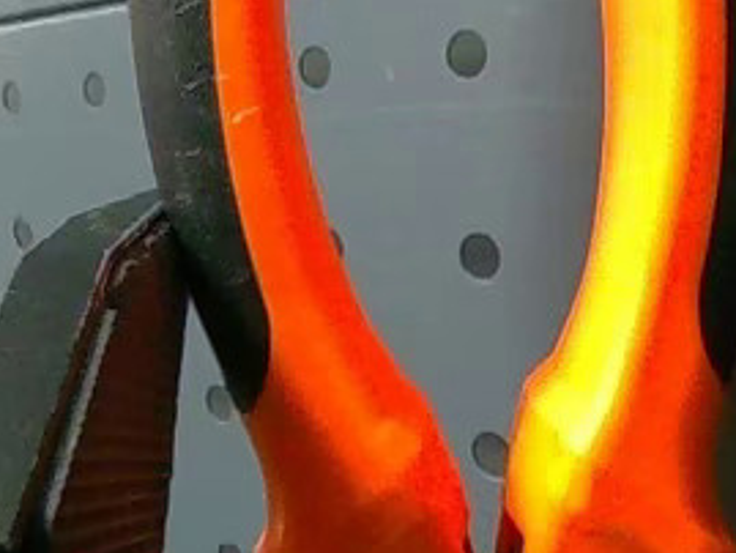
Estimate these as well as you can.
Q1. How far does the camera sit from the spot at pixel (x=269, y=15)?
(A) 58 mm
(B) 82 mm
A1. B

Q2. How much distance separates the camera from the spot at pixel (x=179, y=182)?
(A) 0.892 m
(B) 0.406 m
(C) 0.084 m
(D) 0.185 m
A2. C

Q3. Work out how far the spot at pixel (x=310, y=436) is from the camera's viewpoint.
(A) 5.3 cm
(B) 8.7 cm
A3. B

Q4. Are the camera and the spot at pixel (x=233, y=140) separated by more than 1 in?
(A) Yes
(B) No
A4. A

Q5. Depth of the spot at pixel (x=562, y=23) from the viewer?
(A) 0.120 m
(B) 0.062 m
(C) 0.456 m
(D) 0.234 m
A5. A

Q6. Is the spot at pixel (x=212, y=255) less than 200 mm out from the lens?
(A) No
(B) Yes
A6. B

